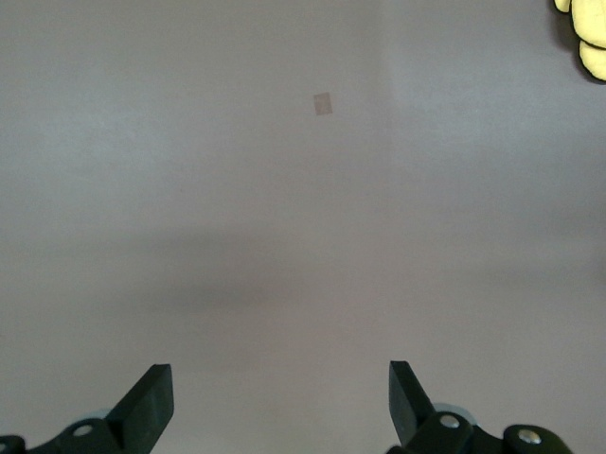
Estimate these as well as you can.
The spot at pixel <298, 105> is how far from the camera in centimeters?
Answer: About 53.0 cm.
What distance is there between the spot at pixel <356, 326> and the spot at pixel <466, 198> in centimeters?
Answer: About 25.8 cm.
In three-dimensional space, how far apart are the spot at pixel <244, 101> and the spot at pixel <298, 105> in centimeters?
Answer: About 7.9 cm.
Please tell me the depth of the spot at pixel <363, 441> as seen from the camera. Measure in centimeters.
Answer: About 61.9 cm.
